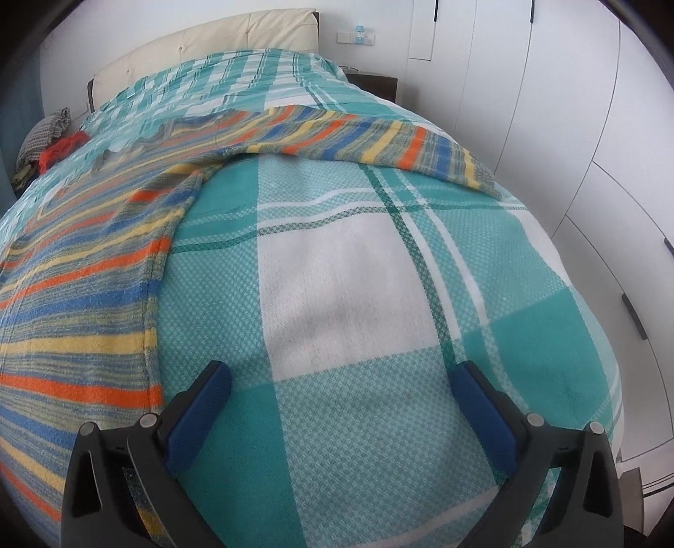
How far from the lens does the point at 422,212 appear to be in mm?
146

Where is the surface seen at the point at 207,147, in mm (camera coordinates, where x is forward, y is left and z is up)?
(214, 138, 147)

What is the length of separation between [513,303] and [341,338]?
0.294ft

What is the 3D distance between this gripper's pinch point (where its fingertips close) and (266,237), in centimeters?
7.6

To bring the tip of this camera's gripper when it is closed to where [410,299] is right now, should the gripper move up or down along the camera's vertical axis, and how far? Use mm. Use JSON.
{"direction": "up", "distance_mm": 32}

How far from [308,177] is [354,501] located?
18.1cm

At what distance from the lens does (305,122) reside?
0.225 m

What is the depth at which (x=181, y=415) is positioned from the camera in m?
0.061

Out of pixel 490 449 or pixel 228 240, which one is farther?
pixel 228 240

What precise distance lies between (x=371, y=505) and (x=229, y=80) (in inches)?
52.92

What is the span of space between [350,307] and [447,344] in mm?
44

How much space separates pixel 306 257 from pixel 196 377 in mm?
74

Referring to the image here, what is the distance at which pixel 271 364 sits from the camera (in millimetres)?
92

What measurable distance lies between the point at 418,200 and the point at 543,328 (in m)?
0.107

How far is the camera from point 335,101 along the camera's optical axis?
0.300m

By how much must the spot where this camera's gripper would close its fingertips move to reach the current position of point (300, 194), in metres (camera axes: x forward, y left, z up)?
(0.025, 0.026, 0.097)

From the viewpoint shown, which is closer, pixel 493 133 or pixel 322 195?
pixel 322 195

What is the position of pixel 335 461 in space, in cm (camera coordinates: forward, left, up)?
(7.3, 0.2, -5.7)

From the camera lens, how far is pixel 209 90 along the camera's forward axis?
2.348 ft

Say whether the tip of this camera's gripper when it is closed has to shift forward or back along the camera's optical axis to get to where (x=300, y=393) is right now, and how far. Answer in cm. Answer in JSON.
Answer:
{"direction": "back", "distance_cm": 4.3}

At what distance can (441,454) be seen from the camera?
0.242 feet

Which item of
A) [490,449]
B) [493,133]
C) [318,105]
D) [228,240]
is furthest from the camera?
[493,133]

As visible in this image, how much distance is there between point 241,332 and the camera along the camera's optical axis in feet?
0.322

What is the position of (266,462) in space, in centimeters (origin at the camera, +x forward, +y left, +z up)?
(7.1, 2.5, -5.9)

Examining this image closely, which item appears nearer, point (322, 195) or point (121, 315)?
point (121, 315)

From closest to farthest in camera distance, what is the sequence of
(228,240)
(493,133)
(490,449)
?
(490,449) < (228,240) < (493,133)

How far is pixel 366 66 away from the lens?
131.3 centimetres
